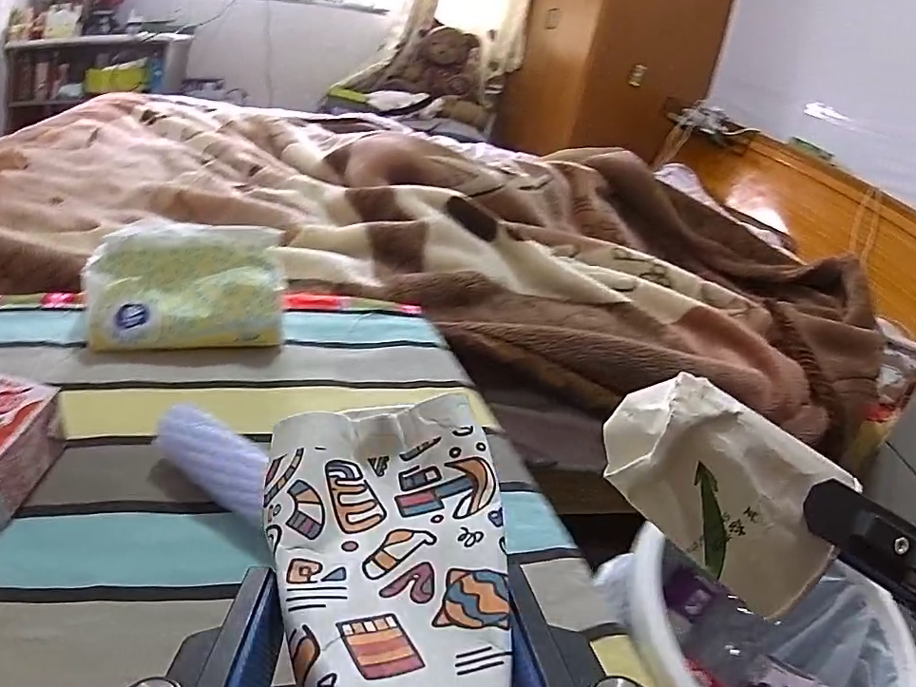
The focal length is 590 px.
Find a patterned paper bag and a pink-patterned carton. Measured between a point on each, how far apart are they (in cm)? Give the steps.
Patterned paper bag: pixel (381, 507), depth ≈ 11.2 cm
Pink-patterned carton: pixel (1, 438), depth ≈ 22.9 cm
Difference across the image ≈ 17.9 cm
Depth difference = 22.9 − 11.2 = 11.7 cm
Straight-line distance = √(difference across the image² + depth difference²) = √(17.9² + 11.7²) = 21.4 cm
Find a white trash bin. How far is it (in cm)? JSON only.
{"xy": [846, 623], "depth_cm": 31.2}
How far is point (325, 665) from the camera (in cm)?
9.5
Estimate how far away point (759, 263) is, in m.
0.920
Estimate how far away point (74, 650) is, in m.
0.194
